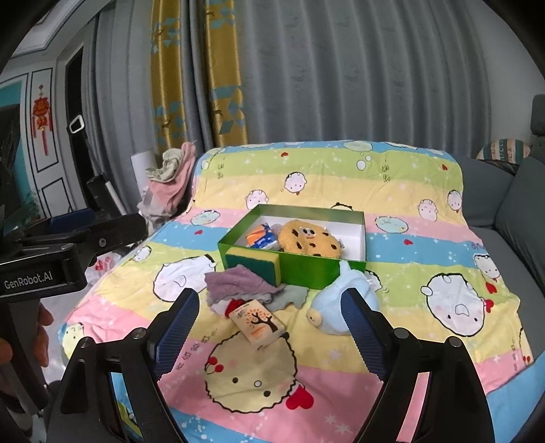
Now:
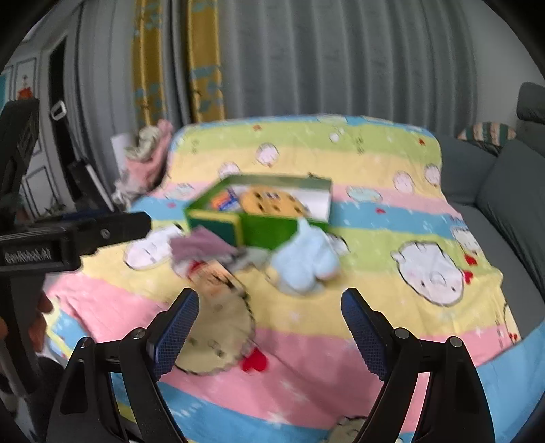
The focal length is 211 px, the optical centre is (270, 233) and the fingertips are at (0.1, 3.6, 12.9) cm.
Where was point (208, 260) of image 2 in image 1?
[248, 299]
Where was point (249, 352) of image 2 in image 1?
[293, 390]
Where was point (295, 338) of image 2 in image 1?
[338, 376]
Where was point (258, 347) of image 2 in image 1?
[302, 385]
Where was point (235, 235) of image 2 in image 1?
[275, 275]
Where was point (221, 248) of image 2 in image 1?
[259, 286]
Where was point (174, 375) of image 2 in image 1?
[219, 413]
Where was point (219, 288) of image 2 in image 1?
[261, 328]
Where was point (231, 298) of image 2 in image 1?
[273, 338]
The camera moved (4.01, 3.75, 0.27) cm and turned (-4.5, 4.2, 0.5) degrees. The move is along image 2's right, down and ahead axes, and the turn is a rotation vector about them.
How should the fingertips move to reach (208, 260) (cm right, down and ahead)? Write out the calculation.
Match in image 1: (248, 299)
Lens distortion: small
Corrected for the turn = (248, 299) rotated by (4.5, -4.2, -0.5) degrees = (233, 282)
Disparity in x = 233 - 208 = 25 px
Pixels from centre = 233 - 270 = -37 px
Depth = (focal length * move right - pixels from centre * move ahead) / disparity = (211 * 4.01 - (-37) * 0.27) / 25 = (846.11 - (-9.99)) / 25 = 856.1 / 25 = 34.2 cm
Right of the camera: about -10.4 cm
Down from the camera: about 4.5 cm
From the fingertips = (right, down, depth) - fingertips = (-10.4, 4.5, 34.2) - (0.1, 3.6, 12.9) = (-10.5, 0.9, 21.3) cm
Between the fingers? no
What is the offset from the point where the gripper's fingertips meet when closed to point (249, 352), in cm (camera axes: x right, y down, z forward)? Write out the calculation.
Match in image 1: (293, 390)
Lens distortion: too large to triangulate
Depth by eye: about 21.2 cm
Right of the camera: about -2.4 cm
Down from the camera: about 13.6 cm
From the fingertips = (right, down, depth) - fingertips = (-2.4, 13.6, 21.2) - (0.1, 3.6, 12.9) = (-2.5, 10.0, 8.3) cm
Between the fingers? no
